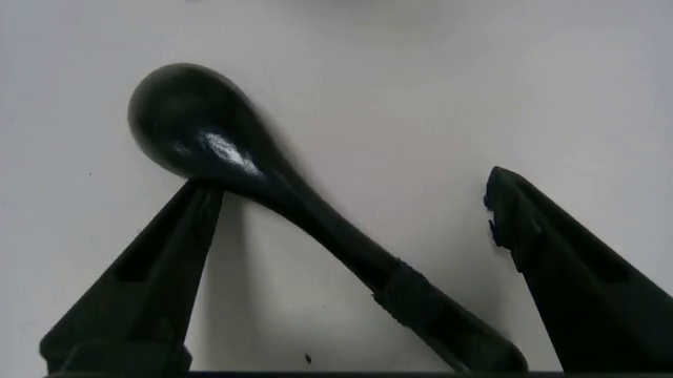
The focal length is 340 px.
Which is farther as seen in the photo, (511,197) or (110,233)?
(110,233)

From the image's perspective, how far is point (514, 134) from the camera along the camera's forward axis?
139 millimetres

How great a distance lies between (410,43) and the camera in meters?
0.15

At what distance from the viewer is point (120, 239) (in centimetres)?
12.8

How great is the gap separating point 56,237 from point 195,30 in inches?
3.97

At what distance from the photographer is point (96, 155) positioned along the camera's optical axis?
135 millimetres

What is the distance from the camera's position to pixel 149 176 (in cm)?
13.3

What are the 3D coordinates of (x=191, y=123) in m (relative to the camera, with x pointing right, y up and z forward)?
(-0.044, 0.021, 0.106)

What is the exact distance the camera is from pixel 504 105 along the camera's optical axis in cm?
14.2

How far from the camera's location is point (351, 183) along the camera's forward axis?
0.14 m

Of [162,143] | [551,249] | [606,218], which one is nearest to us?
[551,249]

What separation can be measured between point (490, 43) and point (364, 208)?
3.63 inches

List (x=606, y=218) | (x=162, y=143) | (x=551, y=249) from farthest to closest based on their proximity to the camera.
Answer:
(x=606, y=218)
(x=162, y=143)
(x=551, y=249)

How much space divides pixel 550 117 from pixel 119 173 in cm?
17.6

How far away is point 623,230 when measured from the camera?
130 mm

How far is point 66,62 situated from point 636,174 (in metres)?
0.24

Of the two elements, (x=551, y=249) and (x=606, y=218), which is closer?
(x=551, y=249)

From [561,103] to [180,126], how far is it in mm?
148

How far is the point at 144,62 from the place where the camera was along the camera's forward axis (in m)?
0.14

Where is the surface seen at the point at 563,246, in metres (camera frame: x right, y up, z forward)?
(0.056, -0.014, 0.083)

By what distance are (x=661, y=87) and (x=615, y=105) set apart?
0.02 metres

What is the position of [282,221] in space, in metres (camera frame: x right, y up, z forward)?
(-0.019, -0.012, 0.129)

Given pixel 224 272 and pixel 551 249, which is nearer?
pixel 551 249
